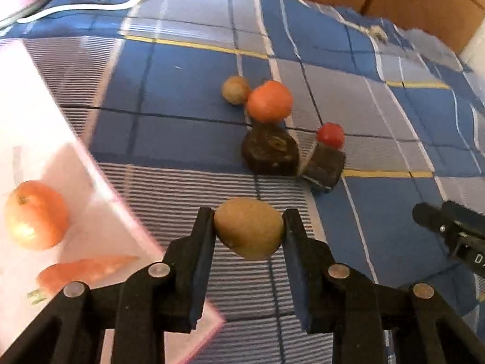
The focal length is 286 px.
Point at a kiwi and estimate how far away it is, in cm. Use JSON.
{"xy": [248, 228], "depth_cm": 10.0}
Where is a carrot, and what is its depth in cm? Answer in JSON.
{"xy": [83, 270], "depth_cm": 12.2}
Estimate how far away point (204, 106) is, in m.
0.247
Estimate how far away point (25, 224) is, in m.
0.111
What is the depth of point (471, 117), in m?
0.353
